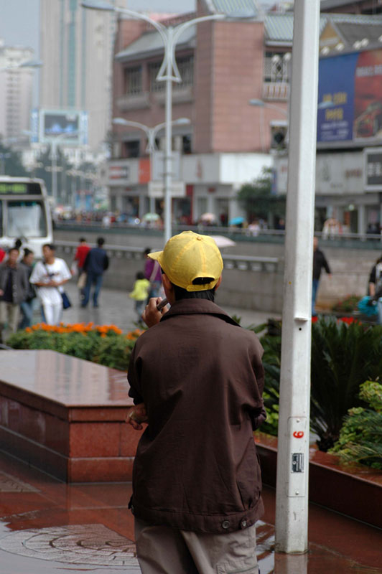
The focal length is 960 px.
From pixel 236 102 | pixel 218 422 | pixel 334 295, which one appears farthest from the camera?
pixel 236 102

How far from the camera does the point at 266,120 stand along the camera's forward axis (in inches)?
2746

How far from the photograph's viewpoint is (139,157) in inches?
3083

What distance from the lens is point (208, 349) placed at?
2.99 meters

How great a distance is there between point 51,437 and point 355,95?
158 ft

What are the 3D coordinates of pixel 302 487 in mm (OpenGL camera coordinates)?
(549, -987, -4738)

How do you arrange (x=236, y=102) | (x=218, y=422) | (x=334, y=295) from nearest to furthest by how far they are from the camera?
(x=218, y=422) → (x=334, y=295) → (x=236, y=102)

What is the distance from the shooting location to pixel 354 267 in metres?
24.8

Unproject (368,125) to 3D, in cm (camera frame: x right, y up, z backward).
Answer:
(961, 872, -5212)

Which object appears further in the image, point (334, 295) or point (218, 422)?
point (334, 295)

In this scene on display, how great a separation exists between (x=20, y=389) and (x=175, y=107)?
223 ft

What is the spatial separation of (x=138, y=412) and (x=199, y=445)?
0.29 metres

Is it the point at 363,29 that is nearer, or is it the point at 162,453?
the point at 162,453

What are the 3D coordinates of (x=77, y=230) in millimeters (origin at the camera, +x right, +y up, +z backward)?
(-5145, 2548, -43562)

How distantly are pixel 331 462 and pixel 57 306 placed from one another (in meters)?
9.86

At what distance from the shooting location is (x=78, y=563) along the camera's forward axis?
486cm

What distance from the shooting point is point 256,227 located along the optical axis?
2029 inches

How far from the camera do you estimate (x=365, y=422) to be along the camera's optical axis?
5.91 m

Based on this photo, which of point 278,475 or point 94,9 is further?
point 94,9

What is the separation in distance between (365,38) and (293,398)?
2162 inches

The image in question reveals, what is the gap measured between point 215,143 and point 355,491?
64.2 metres

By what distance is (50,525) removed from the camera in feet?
18.3

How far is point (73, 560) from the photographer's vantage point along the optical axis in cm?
491
